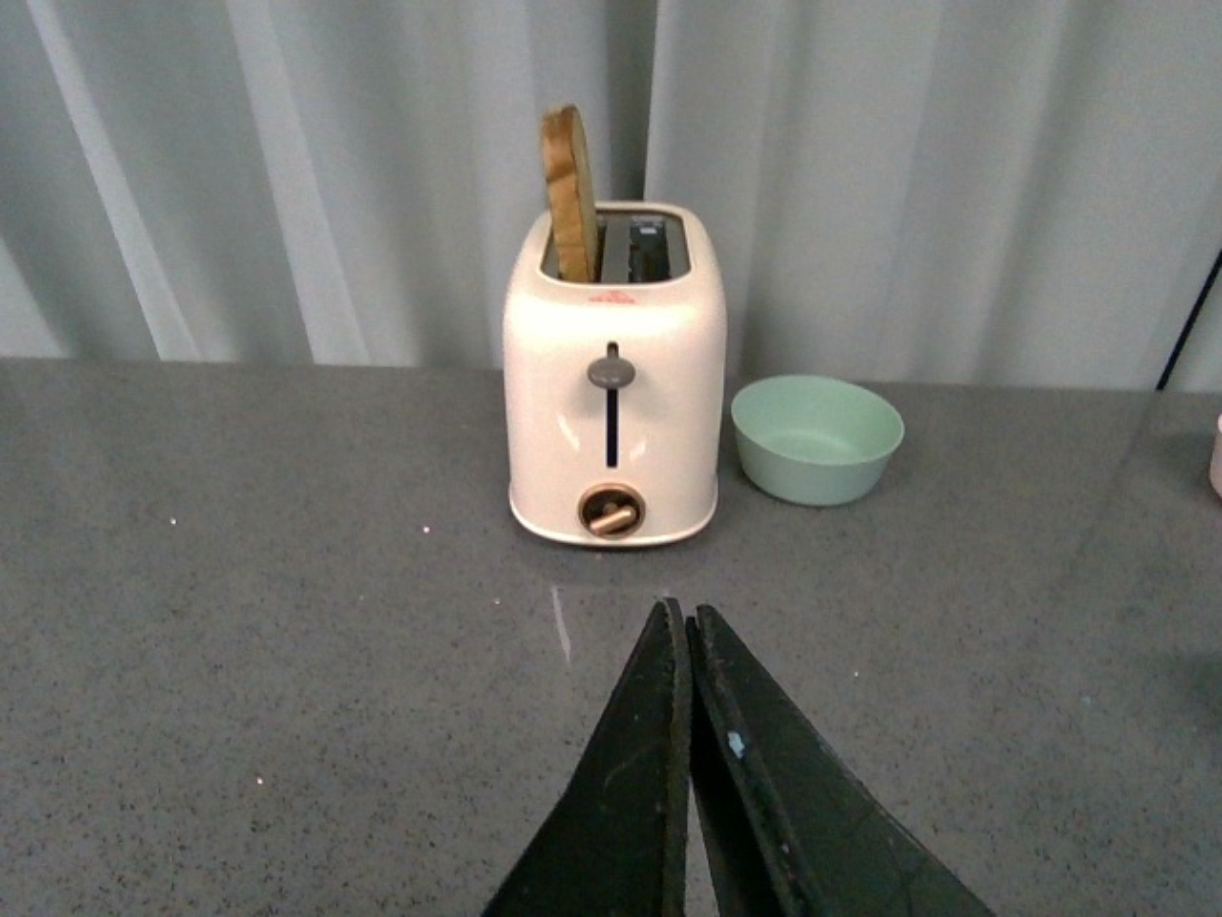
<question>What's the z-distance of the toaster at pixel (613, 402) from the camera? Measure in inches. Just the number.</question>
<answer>16.1</answer>
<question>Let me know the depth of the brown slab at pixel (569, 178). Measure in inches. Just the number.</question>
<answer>16.9</answer>
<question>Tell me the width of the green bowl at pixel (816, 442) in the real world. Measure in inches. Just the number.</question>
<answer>4.5</answer>
